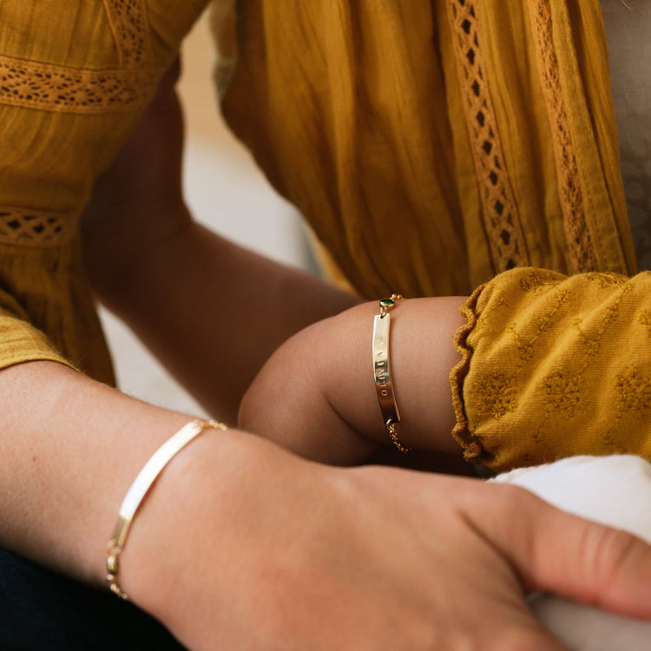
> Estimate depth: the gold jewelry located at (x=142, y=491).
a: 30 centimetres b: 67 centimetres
a
